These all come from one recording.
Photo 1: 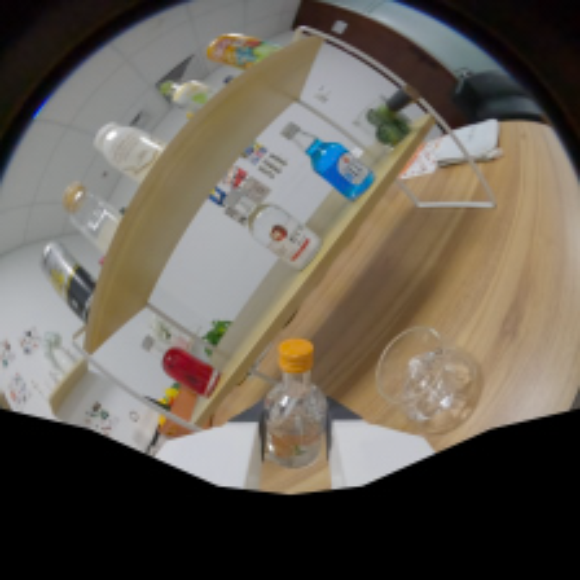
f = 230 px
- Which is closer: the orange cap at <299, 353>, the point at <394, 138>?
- The orange cap at <299, 353>.
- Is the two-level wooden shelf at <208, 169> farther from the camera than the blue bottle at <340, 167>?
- Yes.
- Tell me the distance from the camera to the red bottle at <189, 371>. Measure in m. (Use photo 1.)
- Around 0.222 m.
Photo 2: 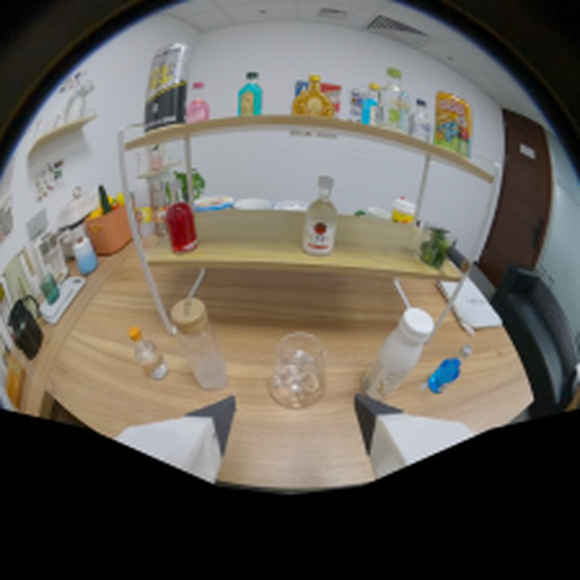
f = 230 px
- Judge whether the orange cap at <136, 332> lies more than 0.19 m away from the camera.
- Yes.
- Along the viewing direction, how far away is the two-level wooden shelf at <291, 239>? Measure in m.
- Around 0.323 m.
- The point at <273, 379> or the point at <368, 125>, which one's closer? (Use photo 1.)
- The point at <368, 125>.
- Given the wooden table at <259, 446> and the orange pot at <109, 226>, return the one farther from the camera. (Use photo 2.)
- The orange pot.
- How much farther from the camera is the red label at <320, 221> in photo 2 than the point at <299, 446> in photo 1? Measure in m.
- 0.155 m.
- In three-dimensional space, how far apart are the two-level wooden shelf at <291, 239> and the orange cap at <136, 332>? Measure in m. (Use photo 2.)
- Around 0.255 m.
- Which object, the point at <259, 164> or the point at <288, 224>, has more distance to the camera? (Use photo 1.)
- The point at <259, 164>.
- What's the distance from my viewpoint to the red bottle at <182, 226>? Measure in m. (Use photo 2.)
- Around 0.258 m.
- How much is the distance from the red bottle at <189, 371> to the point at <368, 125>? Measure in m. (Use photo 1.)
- Around 0.340 m.
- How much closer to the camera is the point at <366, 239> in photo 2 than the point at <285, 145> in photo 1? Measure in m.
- 1.408 m.
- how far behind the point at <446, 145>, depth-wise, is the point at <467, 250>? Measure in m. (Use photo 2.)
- Around 2.022 m.
